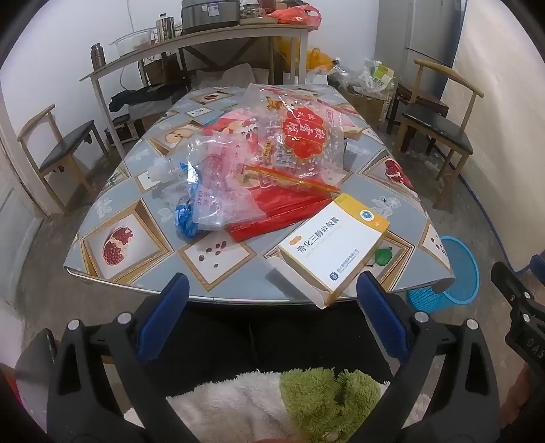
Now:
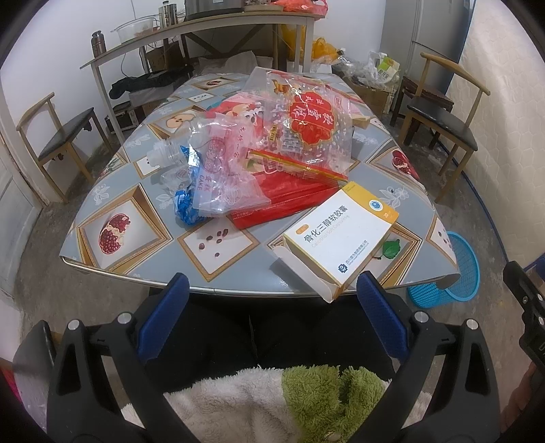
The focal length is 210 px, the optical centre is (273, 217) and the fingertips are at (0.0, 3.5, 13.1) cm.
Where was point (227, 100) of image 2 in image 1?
[223, 116]
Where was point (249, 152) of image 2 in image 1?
[244, 168]
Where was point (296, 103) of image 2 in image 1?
[289, 119]
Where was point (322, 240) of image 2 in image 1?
[314, 250]
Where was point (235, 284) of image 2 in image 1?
[233, 293]
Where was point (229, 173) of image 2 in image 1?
[226, 189]
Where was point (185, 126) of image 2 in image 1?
[184, 143]
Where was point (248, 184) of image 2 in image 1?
[244, 199]
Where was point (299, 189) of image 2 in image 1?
[293, 202]
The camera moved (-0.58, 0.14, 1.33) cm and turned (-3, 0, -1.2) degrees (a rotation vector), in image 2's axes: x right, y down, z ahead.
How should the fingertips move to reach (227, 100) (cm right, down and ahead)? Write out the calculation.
Same point in image 1: (223, 116)
Lens distortion: too large to triangulate
Depth by eye ≈ 27.9 cm
Right of the camera ≈ -7.1 cm
Down from the camera ≈ -17.9 cm
From the fingertips = (right, down, depth) - fingertips = (-7.1, -17.9, 27.9) - (0.0, 3.5, 13.1) = (-7.1, -21.4, 14.8) cm
Between the fingers? no
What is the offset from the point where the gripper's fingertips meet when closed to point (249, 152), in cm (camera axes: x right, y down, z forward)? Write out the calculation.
Same point in image 1: (244, 168)
Lens distortion: small
Corrected for the turn = (244, 168) rotated by (3, 0, 1.2) degrees = (245, 156)
Shift in x = 245 - 249 = -4 px, too small to triangulate
Depth by eye ≈ 23.6 cm
Right of the camera ≈ -2.8 cm
Down from the camera ≈ -7.6 cm
From the fingertips = (right, down, depth) - fingertips = (-2.8, -7.6, 23.6) - (0.0, 3.5, 13.1) = (-2.8, -11.1, 10.5) cm
Between the fingers? no
